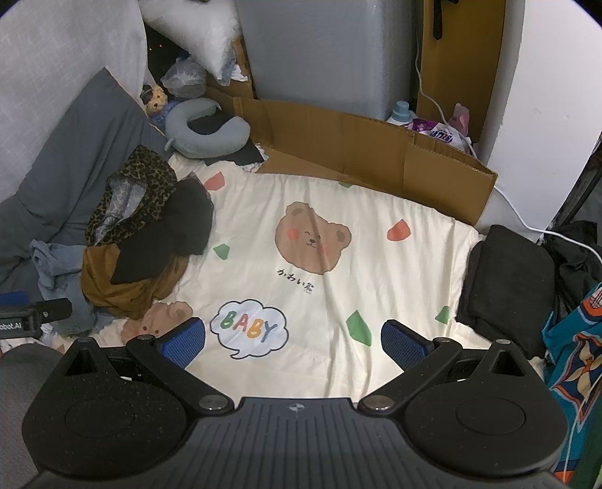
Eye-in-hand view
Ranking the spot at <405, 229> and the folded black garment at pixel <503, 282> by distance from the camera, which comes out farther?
spot at <405, 229>
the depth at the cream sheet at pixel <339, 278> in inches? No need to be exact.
25
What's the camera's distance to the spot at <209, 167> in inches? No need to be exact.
33
